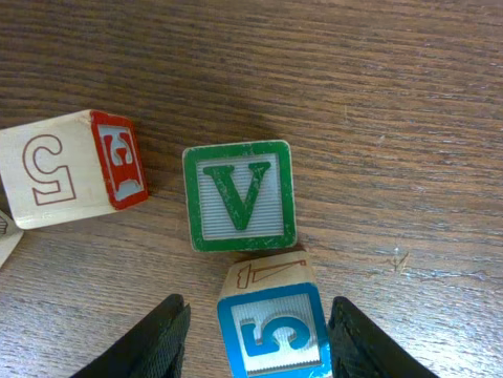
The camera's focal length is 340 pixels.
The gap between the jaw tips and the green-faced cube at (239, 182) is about 0.04 metres.
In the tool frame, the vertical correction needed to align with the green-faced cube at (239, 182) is 0.03 metres up.
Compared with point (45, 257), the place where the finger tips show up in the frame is lower.
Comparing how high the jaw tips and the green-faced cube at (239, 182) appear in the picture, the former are lower.
